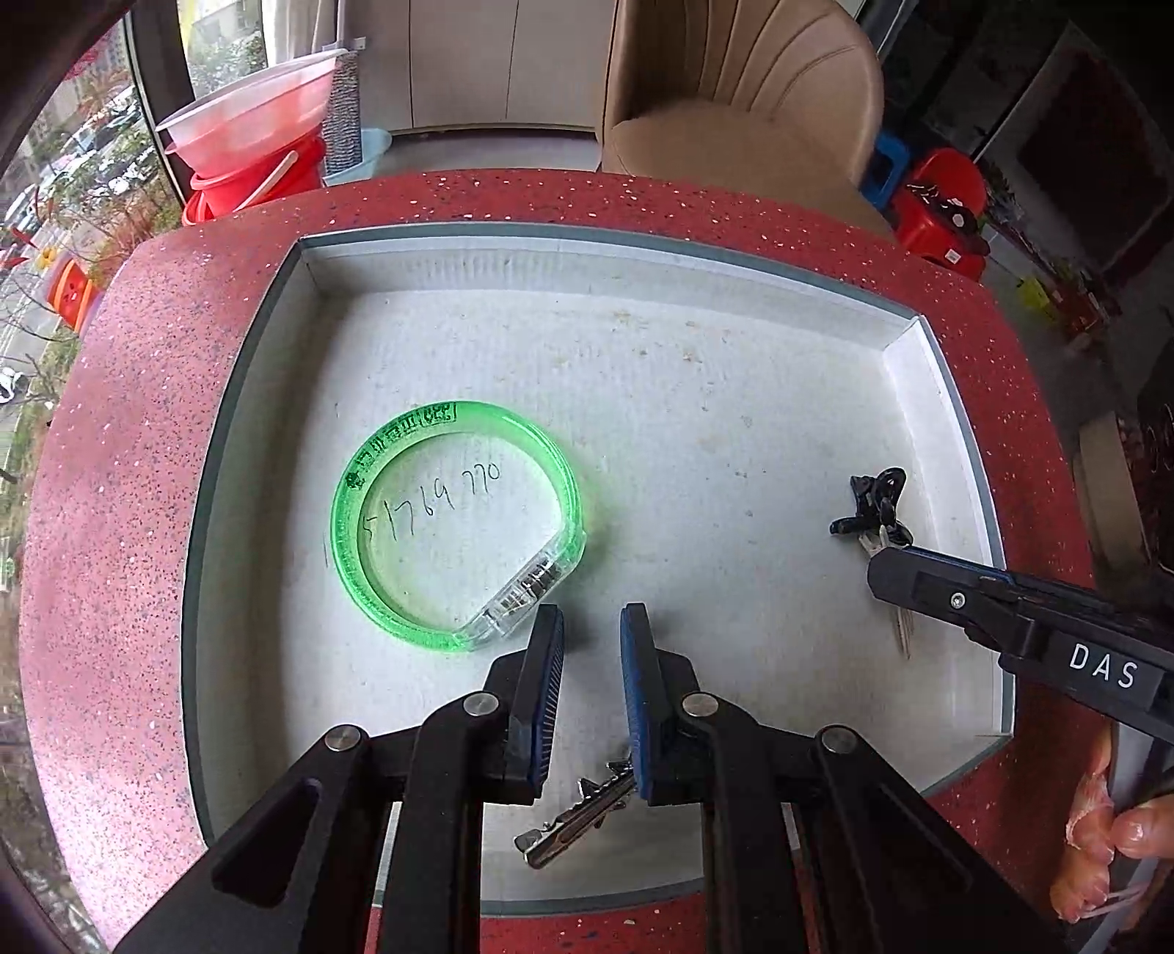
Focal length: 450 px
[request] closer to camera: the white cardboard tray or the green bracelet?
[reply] The green bracelet is nearer.
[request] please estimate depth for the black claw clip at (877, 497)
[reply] Depth: 15.2 cm.
